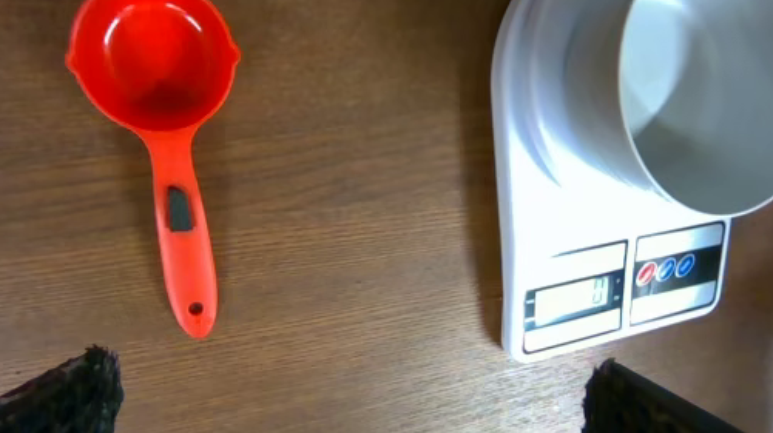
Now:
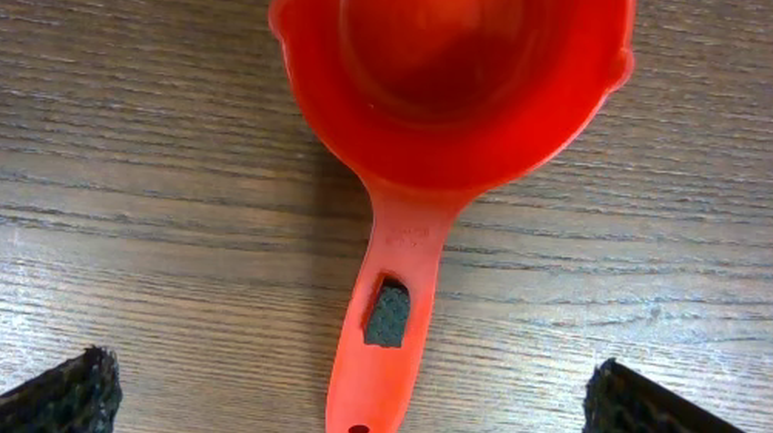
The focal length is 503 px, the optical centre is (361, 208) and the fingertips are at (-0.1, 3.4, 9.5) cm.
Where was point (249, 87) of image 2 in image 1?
[70, 114]
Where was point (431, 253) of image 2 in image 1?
[186, 164]
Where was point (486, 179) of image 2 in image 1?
[199, 117]
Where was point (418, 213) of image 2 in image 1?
[172, 144]
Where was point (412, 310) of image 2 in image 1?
[189, 202]
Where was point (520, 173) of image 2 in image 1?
[214, 109]
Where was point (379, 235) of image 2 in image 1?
[156, 163]
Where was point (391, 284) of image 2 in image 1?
[172, 188]
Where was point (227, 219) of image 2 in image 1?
[75, 193]
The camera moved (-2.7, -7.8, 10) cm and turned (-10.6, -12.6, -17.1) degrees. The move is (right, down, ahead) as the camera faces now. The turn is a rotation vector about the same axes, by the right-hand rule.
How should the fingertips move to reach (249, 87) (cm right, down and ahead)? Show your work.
Match in image 1: (70, 114)
Lens distortion: small
Corrected for the turn = (70, 114) rotated by (10.6, 12.6, 17.1) degrees = (240, -38)
Parallax in y = -38 − 87 = -125 px
Pixels from centre = -38 − 208 = -246 px
Depth = (focal length × move down − pixels from centre × move ahead) ÷ parallax = (503 × (-7.8) − (-246) × 10) ÷ (-125) = (-3923.4 − (-2460)) ÷ (-125) = -1463.4 ÷ (-125) = 11.7 cm
Right of the camera = (x − centre x) × depth ÷ focal length = (249 − 361) × 11.7 ÷ 503 = -2.6 cm
Down from the camera = (y − centre y) × depth ÷ focal length = (87 − 208) × 11.7 ÷ 503 = -2.8 cm
Offset = (right, down, depth) − fingertips = (-2.6, -2.8, 11.7) − (-0.1, 3.4, 9.5) = (-2.5, -6.2, 2.2) cm
If I closed now, would that point be between the fingertips? no
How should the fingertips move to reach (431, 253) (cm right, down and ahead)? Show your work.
Match in image 1: (186, 164)
Lens distortion: small
Corrected for the turn = (186, 164) rotated by (10.6, 12.6, 17.1) degrees = (331, 39)
Parallax in y = 39 − 253 = -214 px
Pixels from centre = 39 − 208 = -169 px
Depth = (focal length × move down − pixels from centre × move ahead) ÷ parallax = (503 × (-7.8) − (-169) × 10) ÷ (-214) = (-3923.4 − (-1690)) ÷ (-214) = -2233.4 ÷ (-214) = 10.4 cm
Right of the camera = (x − centre x) × depth ÷ focal length = (431 − 361) × 10.4 ÷ 503 = 1.4 cm
Down from the camera = (y − centre y) × depth ÷ focal length = (253 − 208) × 10.4 ÷ 503 = 0.9 cm
Offset = (right, down, depth) − fingertips = (1.4, 0.9, 10.4) − (-0.1, 3.4, 9.5) = (1.5, -2.5, 0.9) cm
If I closed now, would that point be between the fingertips? no
